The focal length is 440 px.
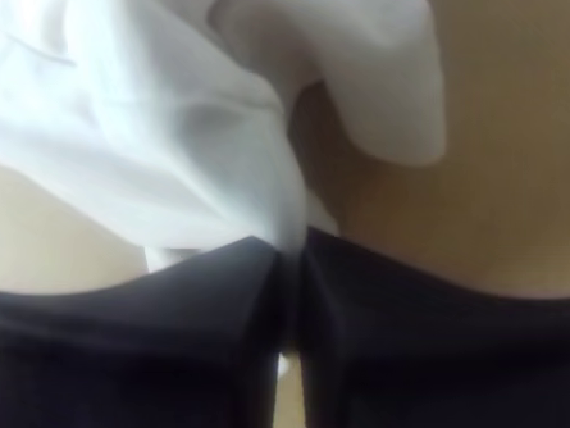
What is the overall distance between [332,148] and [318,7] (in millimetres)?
52

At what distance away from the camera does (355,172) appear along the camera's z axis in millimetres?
154

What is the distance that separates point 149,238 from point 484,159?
12.8cm

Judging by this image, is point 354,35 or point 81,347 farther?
point 354,35

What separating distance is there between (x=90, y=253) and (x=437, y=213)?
142mm

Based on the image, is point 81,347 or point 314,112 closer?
point 81,347

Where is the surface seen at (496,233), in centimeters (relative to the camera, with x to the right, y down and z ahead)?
(7.4, 1.0, 14.3)

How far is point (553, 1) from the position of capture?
13.9 cm

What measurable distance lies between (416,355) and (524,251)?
0.400ft

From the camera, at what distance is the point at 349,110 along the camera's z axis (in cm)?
14.9

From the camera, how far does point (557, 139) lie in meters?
0.14

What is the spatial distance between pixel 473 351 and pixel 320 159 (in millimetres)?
119

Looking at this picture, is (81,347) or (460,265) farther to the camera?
(460,265)

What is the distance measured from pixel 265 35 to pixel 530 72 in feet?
0.34

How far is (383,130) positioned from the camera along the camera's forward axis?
5.84 inches

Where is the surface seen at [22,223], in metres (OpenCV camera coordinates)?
(-0.131, 0.011, 0.194)

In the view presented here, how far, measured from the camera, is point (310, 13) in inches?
5.78

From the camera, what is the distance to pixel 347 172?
0.505 ft

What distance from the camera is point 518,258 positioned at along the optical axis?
14.1cm

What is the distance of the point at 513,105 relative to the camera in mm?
143

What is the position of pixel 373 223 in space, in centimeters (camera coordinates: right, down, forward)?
(3.1, 0.4, 15.5)
